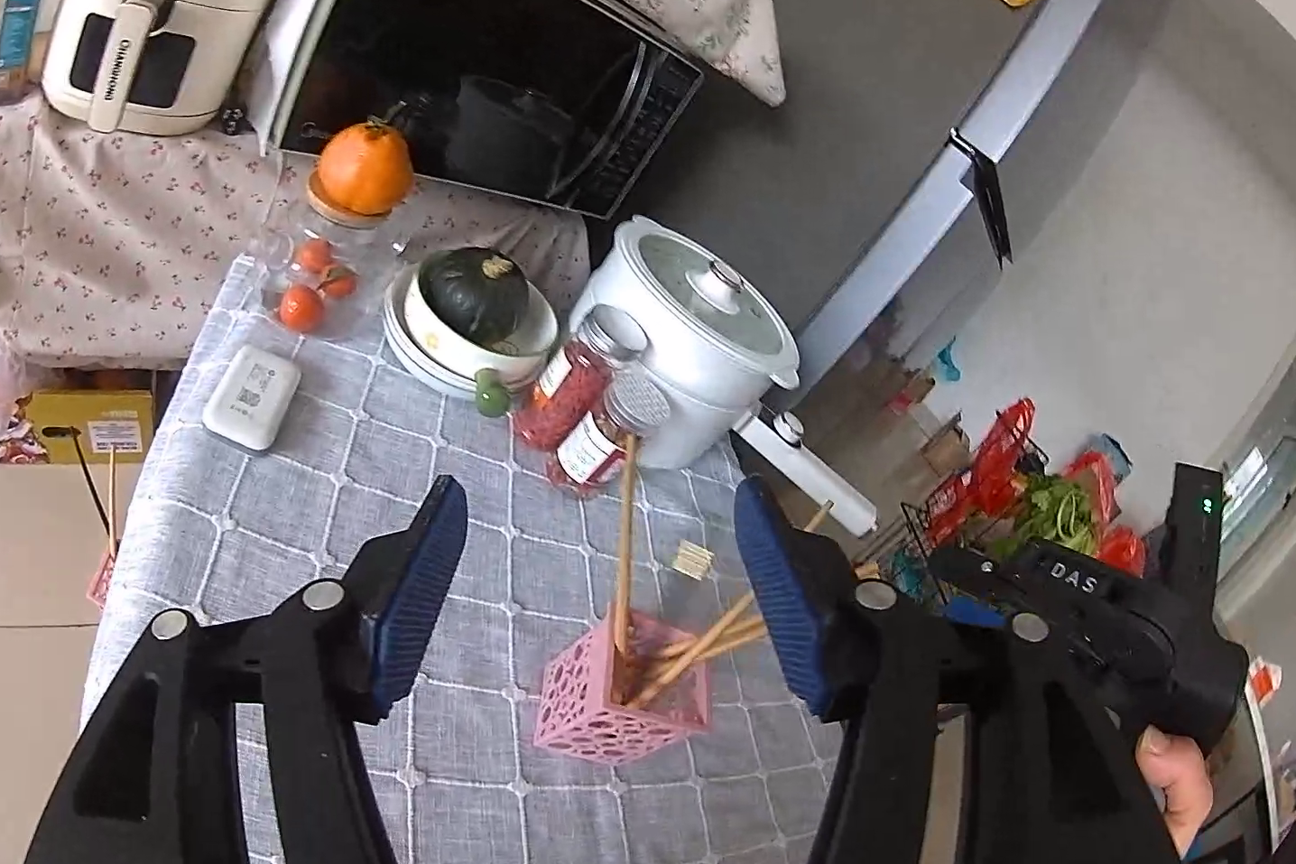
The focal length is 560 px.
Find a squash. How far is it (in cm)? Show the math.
Pixel: (477, 291)
Edge pixels: (427, 260), (520, 320)
Apparent span = √((520 - 427)² + (320 - 260)²) = 111 px
True span ≈ 10.5 cm
Distance = focal length · true span / apparent span = 560 · 10.5 / 111 = 53.0 cm
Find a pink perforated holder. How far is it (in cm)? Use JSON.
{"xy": [578, 722], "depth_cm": 27.1}
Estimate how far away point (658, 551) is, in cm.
50.6
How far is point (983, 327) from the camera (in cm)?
228.6
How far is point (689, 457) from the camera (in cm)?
59.4
